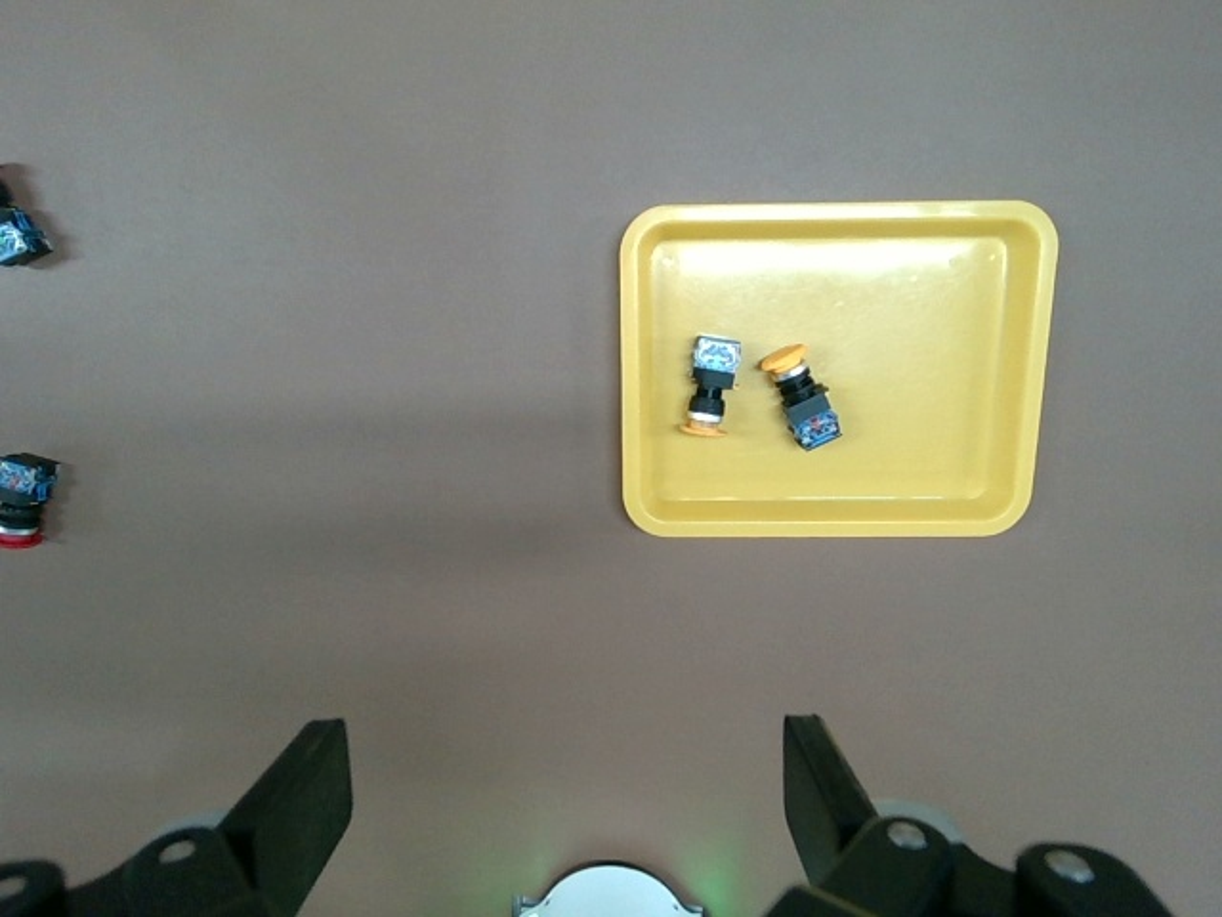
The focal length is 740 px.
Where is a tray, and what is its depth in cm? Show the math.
Position in the image: (821, 520)
Opposite edges: (621, 372), (1045, 367)
Size in the image = √((1045 − 621)² + (372 − 367)²) = 424 px
Actual size ≈ 33.8 cm
Depth = focal length × actual size ÷ size in the image = 740 × 33.8 ÷ 424 = 59.0 cm
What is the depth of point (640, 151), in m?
0.579
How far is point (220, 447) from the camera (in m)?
0.644
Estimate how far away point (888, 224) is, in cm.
57.4
